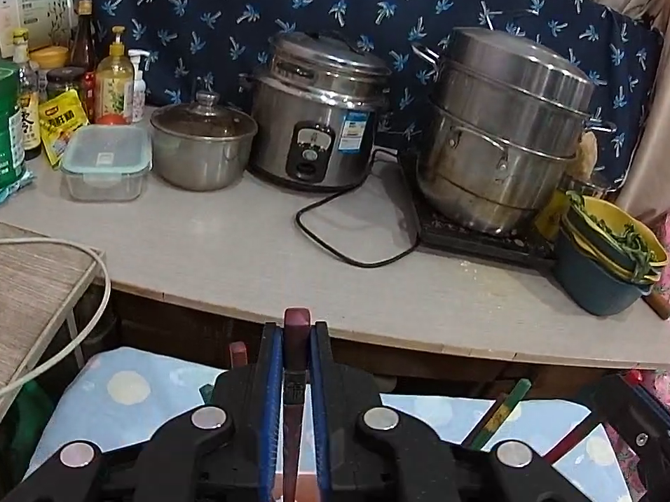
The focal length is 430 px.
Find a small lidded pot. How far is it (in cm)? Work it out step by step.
Location: (203, 143)
Endpoints: (151, 141), (252, 141)
Size in the image = 252 - 151 = 101 px
Real size ~ 17.3 cm
Depth = focal length * real size / size in the image = 430 * 17.3 / 101 = 73.7 cm
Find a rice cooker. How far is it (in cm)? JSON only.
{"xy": [319, 132], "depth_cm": 70.9}
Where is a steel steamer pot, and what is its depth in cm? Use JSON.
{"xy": [504, 139], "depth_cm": 59.9}
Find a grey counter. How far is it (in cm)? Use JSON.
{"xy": [266, 258], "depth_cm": 60.3}
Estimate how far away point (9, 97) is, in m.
0.520
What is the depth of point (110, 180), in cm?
61.2
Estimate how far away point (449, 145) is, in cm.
66.3
